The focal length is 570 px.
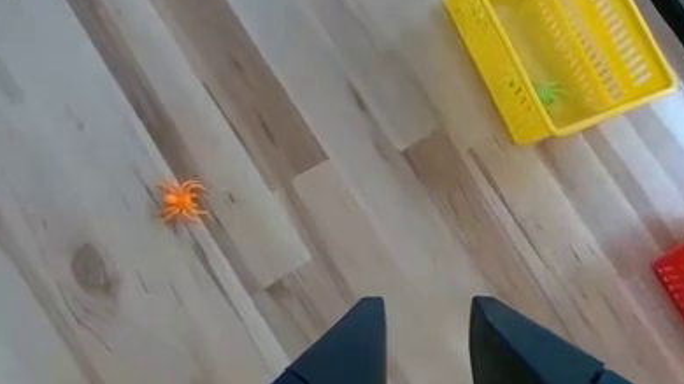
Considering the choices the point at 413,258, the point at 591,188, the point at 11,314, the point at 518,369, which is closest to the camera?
the point at 518,369

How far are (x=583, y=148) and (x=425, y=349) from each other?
19.4 cm

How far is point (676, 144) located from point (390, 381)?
293mm

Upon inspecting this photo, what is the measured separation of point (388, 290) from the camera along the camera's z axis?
350mm

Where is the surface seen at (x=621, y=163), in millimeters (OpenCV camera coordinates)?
(210, -21, 414)

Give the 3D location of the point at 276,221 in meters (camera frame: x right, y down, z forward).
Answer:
(-0.039, 0.018, 0.350)

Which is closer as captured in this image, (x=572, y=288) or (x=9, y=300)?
(x=9, y=300)

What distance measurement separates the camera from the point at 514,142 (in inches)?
15.76

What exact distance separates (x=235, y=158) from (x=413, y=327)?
0.150 meters

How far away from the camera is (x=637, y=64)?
1.284ft

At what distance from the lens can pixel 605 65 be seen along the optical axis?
1.355 feet

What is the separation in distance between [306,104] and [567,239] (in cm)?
20.1

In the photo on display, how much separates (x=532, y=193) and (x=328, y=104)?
153 millimetres

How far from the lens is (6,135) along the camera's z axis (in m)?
0.336

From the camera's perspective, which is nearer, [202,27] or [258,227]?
[258,227]

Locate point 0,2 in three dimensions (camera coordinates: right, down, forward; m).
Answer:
(-0.203, -0.113, 0.359)

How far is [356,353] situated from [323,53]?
33.5 centimetres

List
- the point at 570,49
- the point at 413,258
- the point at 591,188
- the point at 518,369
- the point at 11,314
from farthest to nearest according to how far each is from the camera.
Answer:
the point at 570,49
the point at 591,188
the point at 413,258
the point at 11,314
the point at 518,369

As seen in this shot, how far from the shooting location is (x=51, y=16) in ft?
1.192

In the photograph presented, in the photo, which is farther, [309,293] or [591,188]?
[591,188]

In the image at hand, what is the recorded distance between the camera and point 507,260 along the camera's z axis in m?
0.372

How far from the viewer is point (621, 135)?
422 mm

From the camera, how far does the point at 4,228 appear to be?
320 millimetres
